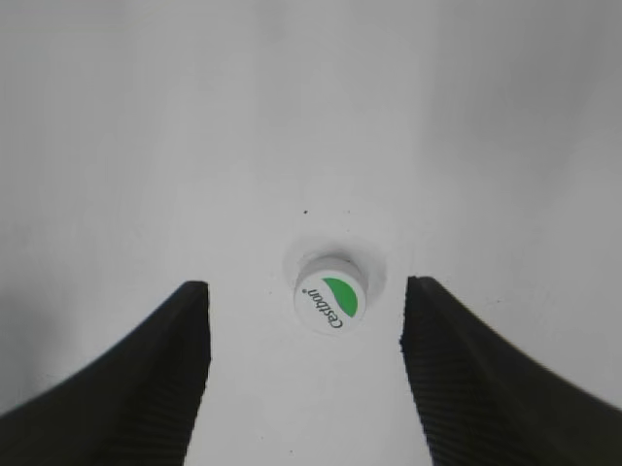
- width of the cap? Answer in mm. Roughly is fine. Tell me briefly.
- Approximately 30 mm.
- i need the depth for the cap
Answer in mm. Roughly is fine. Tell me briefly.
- Around 202 mm.
